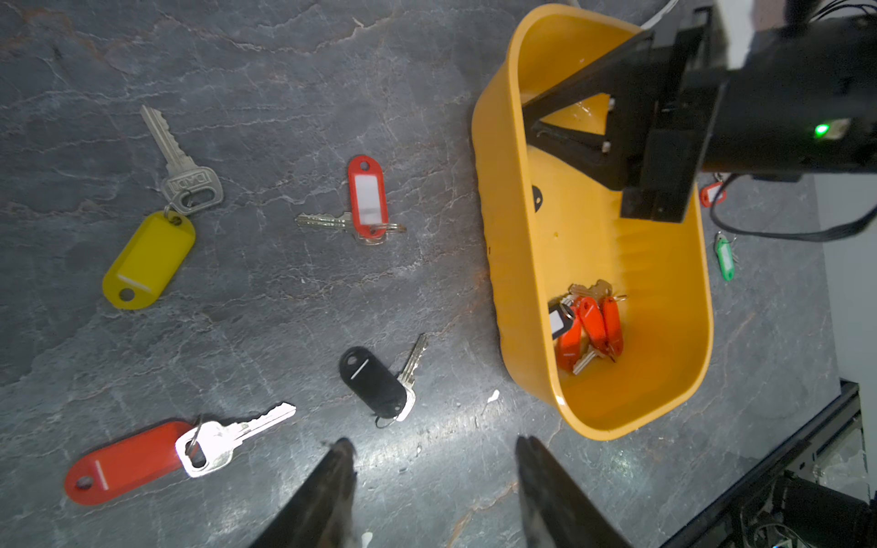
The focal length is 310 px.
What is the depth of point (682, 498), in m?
0.31
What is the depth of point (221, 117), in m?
0.17
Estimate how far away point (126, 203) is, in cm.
14.8
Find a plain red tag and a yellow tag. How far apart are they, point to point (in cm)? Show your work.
Plain red tag: at (138, 459), depth ≈ 14.4 cm
Yellow tag: at (144, 267), depth ≈ 14.8 cm
Difference in the image plane ≈ 8.5 cm
Depth difference = 14.8 - 14.4 = 0.4 cm
Straight-line distance = √(difference in the image plane² + depth difference²) = √(8.5² + 0.4²) = 8.5 cm
